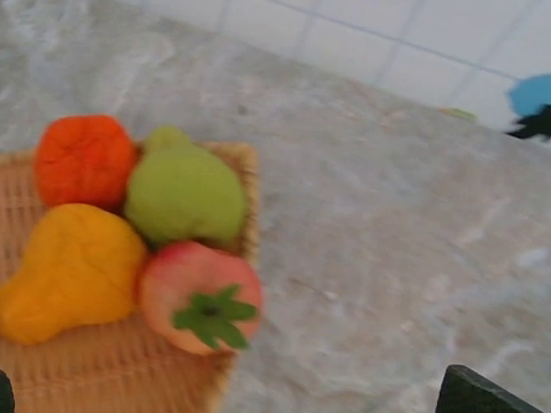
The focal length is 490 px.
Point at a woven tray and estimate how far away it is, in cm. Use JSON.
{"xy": [117, 407], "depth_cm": 24.2}
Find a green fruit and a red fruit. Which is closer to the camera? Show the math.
Green fruit: at (186, 194), depth ≈ 24.9 cm
Red fruit: at (199, 292), depth ≈ 21.1 cm
Comparison: 21.1 < 24.9
Closer: red fruit
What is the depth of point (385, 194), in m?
0.37
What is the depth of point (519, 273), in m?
0.36
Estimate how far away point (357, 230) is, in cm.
35.3
